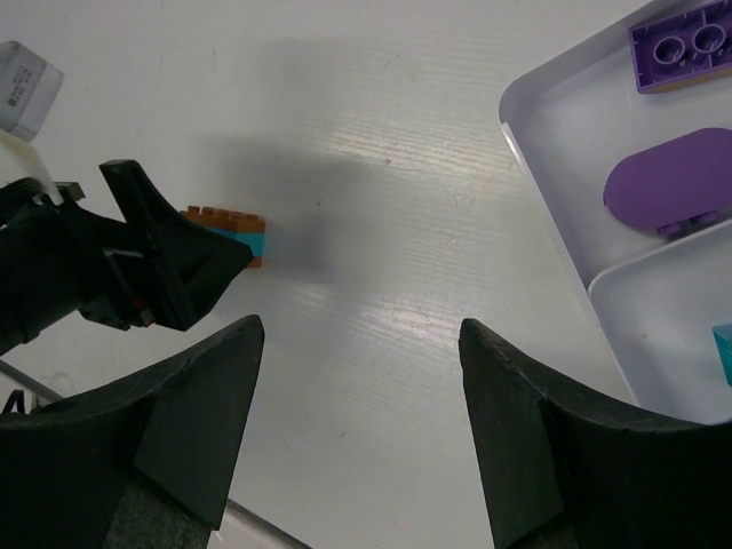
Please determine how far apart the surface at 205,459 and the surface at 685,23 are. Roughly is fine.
Approximately 272 mm
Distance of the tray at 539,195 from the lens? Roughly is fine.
Approximately 228 mm
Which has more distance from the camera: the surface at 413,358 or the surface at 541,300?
The surface at 413,358
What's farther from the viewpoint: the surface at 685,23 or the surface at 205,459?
The surface at 685,23
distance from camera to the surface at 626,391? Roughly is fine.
Approximately 255 mm
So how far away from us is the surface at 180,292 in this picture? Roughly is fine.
Approximately 249 mm
